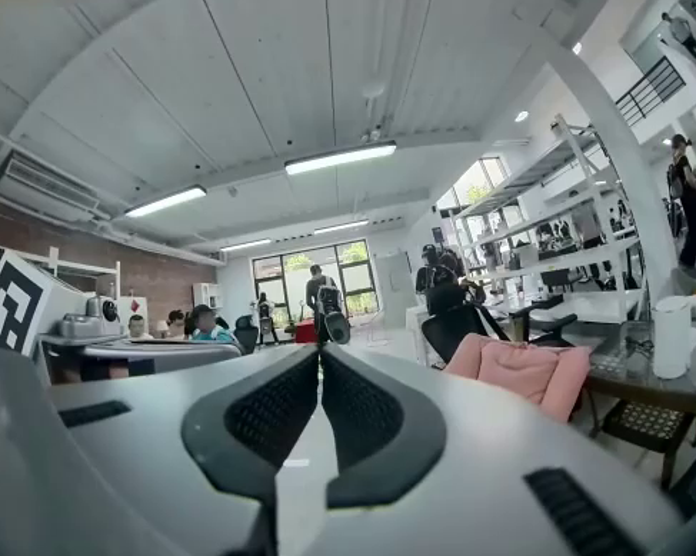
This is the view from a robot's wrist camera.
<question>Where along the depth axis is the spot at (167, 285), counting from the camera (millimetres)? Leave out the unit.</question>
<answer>3761</answer>
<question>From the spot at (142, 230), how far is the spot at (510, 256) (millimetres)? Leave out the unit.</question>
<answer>5961</answer>
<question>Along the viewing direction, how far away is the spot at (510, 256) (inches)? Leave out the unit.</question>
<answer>81.1</answer>
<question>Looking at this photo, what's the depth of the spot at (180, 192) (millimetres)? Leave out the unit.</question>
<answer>1834</answer>
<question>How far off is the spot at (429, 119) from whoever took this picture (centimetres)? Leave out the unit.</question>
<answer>201.7</answer>
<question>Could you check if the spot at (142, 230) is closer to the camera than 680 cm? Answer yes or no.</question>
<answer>Yes</answer>
